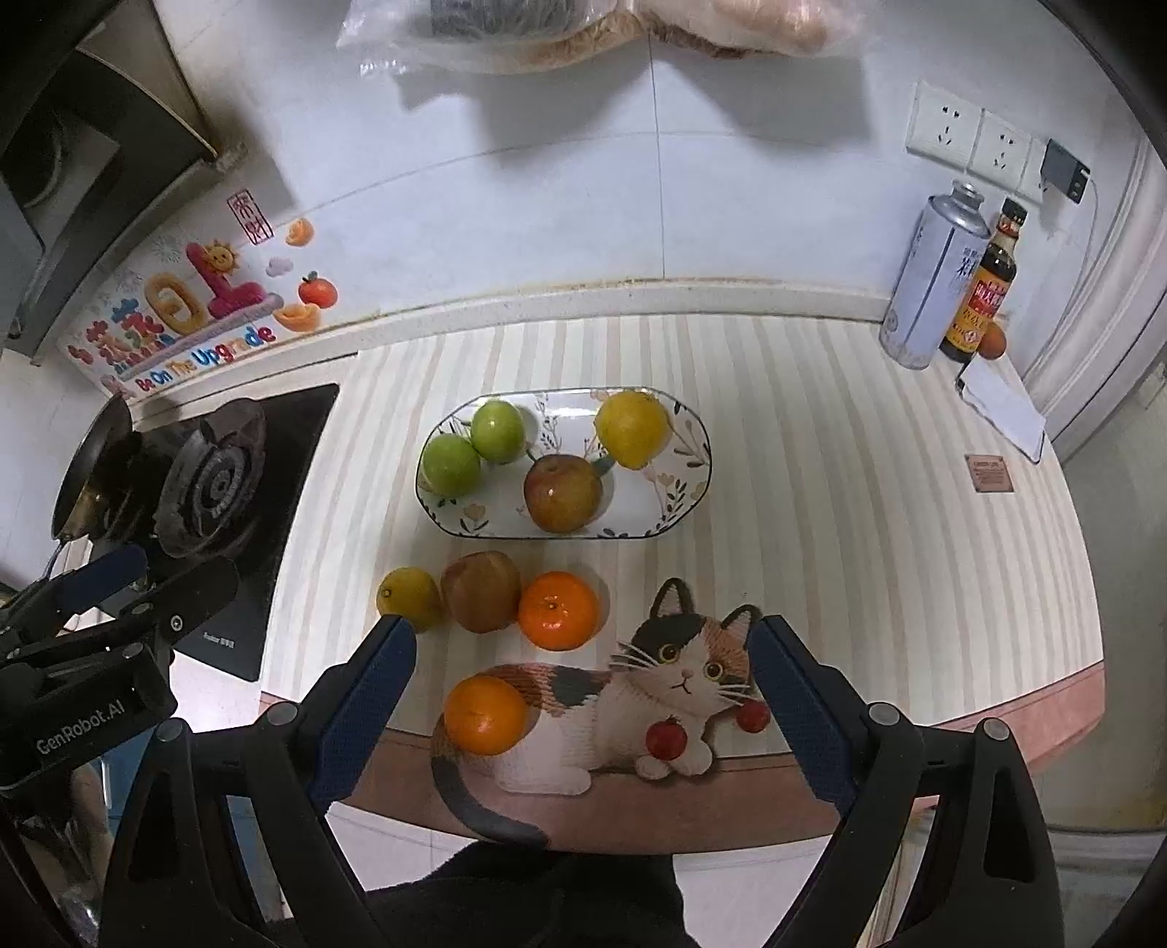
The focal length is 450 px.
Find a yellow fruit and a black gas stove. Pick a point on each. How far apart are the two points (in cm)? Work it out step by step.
Yellow fruit: at (634, 429), depth: about 37.3 cm
Black gas stove: at (212, 485), depth: about 48.4 cm
Gap across the image: about 57.1 cm
Depth gap = 48.4 - 37.3 = 11.1 cm
Total distance = sqrt(gap across the image^2 + depth gap^2) = sqrt(57.1^2 + 11.1^2) = 58.2 cm
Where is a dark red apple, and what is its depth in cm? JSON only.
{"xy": [666, 739], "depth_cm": 29.0}
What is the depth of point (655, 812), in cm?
28.3
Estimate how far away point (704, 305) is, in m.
0.50
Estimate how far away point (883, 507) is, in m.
0.37
